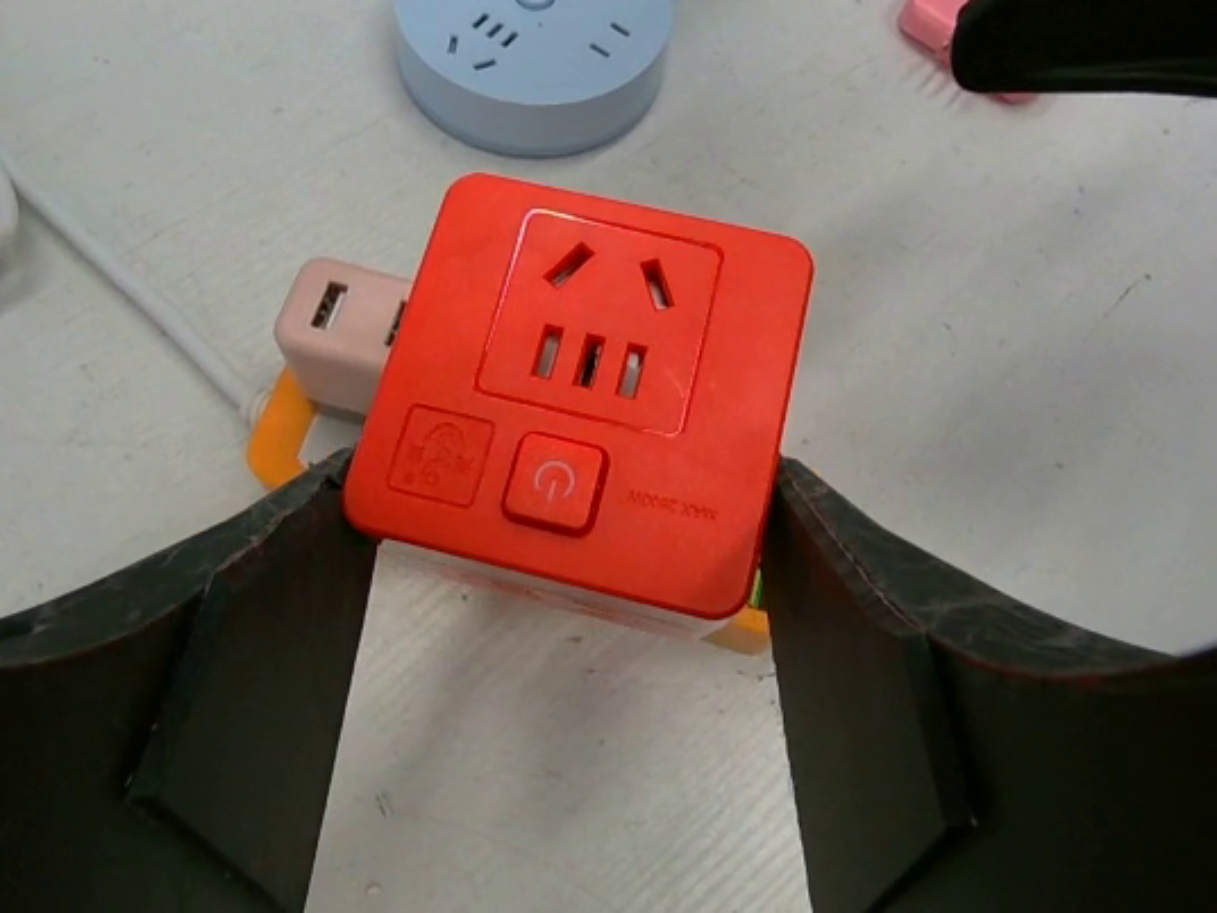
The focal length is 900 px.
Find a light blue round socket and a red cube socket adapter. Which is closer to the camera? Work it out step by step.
Light blue round socket: at (534, 3), depth: about 31.1 cm
Red cube socket adapter: at (575, 425), depth: about 12.7 cm
Comparison: 12.7 < 31.1
Closer: red cube socket adapter
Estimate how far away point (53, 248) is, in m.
0.290
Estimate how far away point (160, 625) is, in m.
0.077
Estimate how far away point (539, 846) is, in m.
0.236
